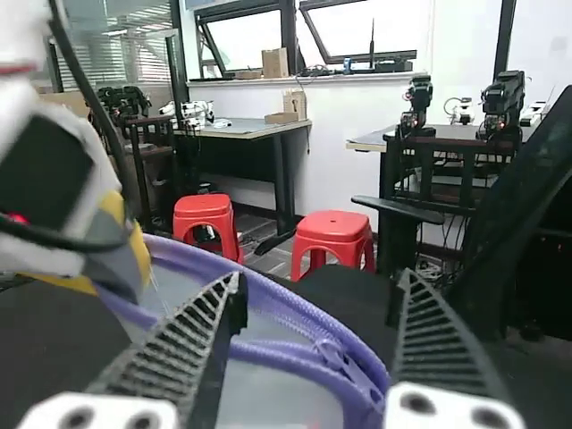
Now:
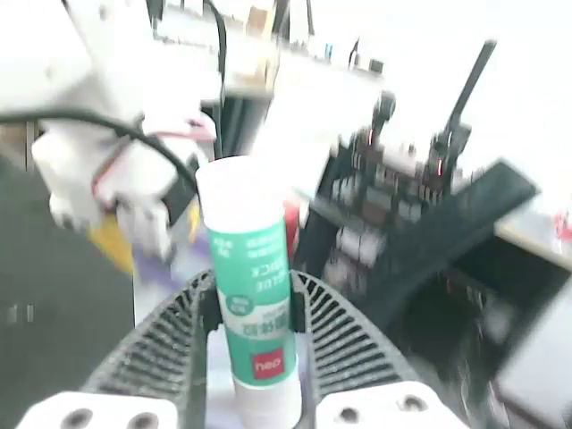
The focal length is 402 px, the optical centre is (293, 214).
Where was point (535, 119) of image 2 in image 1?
out of view
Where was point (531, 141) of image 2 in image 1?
out of view
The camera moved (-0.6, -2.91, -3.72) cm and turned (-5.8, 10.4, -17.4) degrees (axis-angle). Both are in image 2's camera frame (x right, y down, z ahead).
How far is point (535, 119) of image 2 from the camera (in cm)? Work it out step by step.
Same point in image 1: out of view, so can't triangulate
Depth ~ 164.0 cm
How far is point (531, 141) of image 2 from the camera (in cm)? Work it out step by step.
Same point in image 1: out of view, so can't triangulate
Depth ~ 163.9 cm
